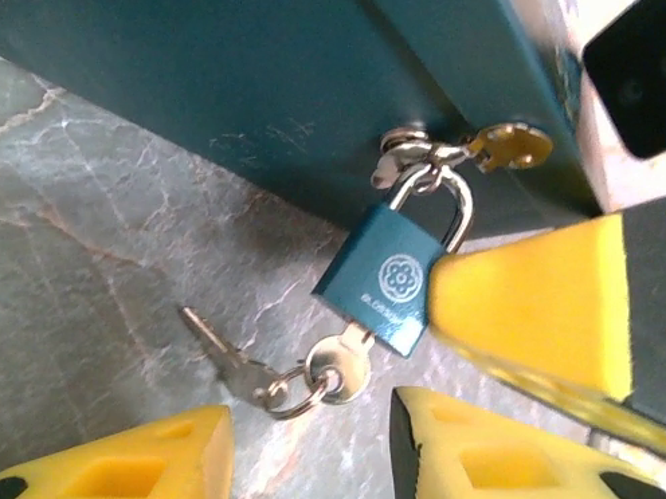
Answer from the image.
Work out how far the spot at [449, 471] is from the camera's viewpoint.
7 centimeters
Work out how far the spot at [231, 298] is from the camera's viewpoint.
12 centimeters
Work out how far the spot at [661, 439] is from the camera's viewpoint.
11 centimeters
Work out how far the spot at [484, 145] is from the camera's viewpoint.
10 centimeters
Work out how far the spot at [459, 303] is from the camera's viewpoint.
11 centimeters
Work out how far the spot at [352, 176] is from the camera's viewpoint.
13 centimeters
